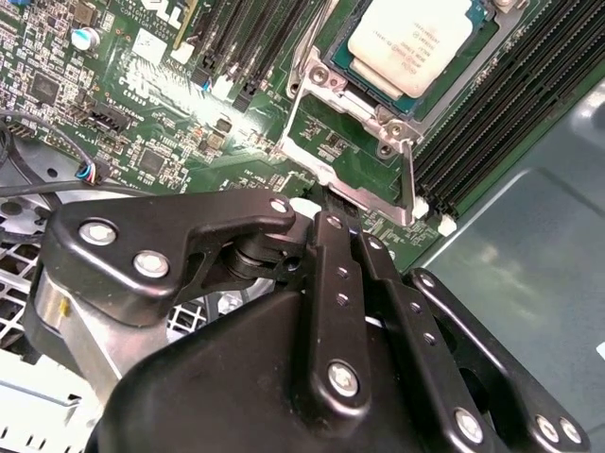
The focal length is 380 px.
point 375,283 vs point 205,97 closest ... point 375,283
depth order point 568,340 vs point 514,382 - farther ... point 568,340
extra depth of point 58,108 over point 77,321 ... 4.6 inches
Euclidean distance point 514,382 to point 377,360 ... 1.5 inches
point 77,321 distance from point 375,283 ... 2.9 inches
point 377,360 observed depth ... 3.2 inches
